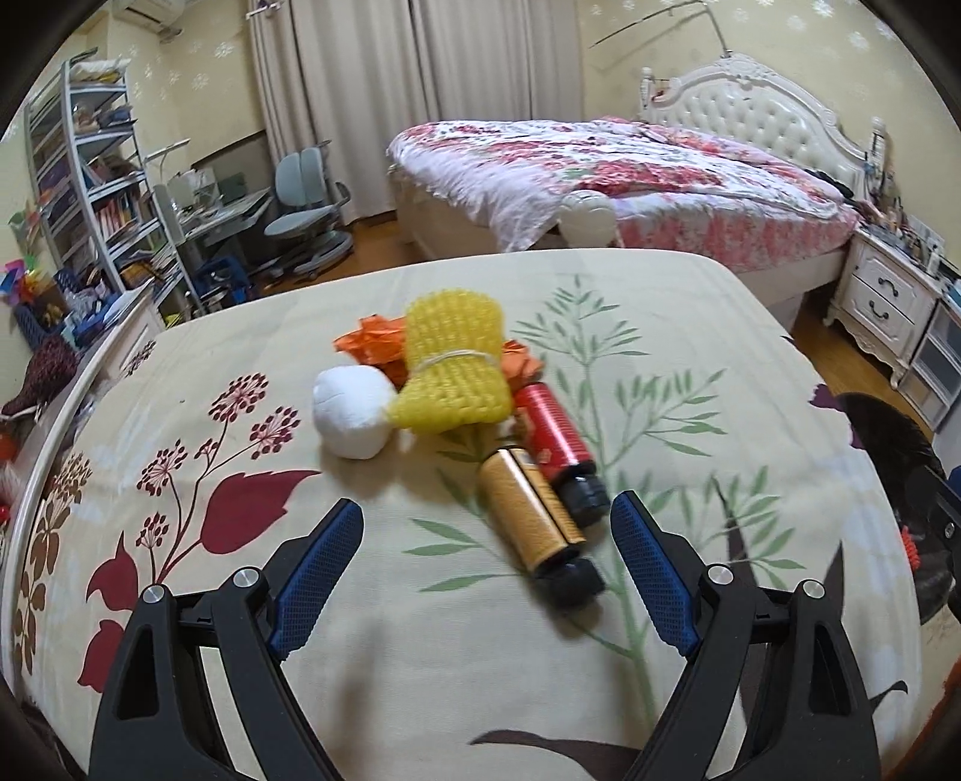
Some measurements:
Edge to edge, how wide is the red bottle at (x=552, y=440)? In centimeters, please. 2.1
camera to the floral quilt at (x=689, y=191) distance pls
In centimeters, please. 59.4
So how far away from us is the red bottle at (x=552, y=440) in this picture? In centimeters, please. 15.5
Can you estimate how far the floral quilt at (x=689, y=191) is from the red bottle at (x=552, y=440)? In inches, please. 29.8
